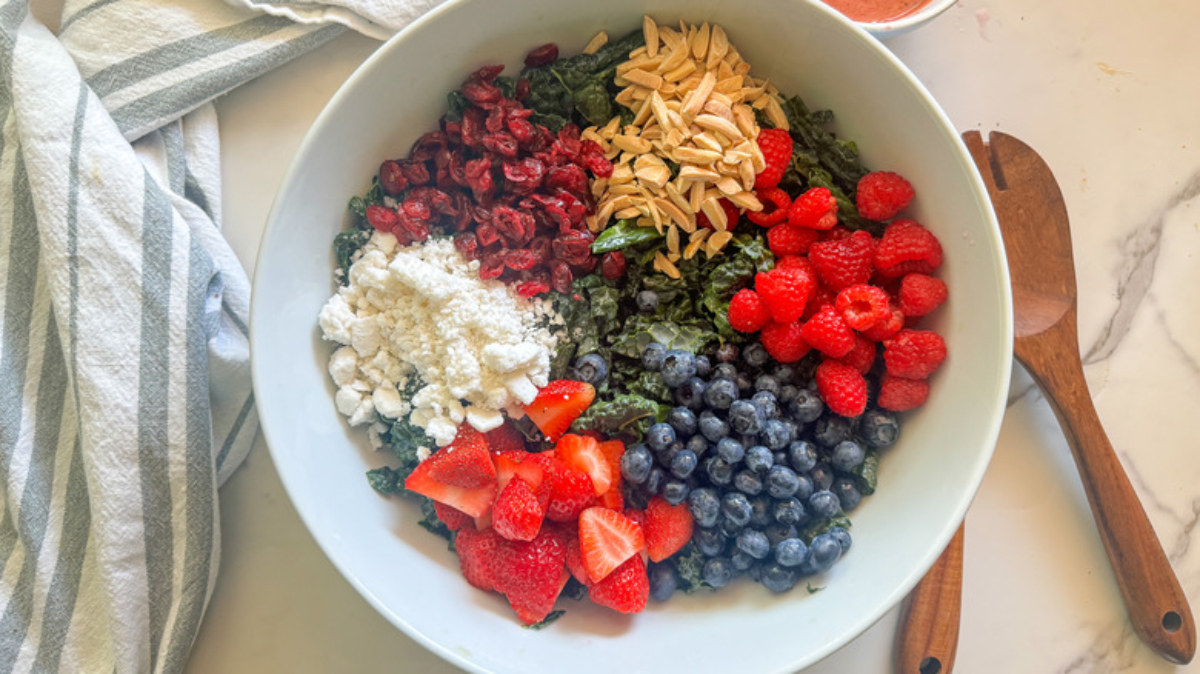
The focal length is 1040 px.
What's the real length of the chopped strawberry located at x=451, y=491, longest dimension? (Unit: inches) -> 1.6 inches
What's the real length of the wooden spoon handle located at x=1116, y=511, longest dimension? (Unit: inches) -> 6.8 inches
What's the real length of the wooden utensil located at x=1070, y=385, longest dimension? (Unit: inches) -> 10.9 inches
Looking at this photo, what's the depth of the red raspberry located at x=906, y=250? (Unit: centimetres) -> 46.8 centimetres
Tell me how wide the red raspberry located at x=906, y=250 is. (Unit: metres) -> 0.023 metres
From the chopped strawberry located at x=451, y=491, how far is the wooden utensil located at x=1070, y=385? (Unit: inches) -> 12.1 inches
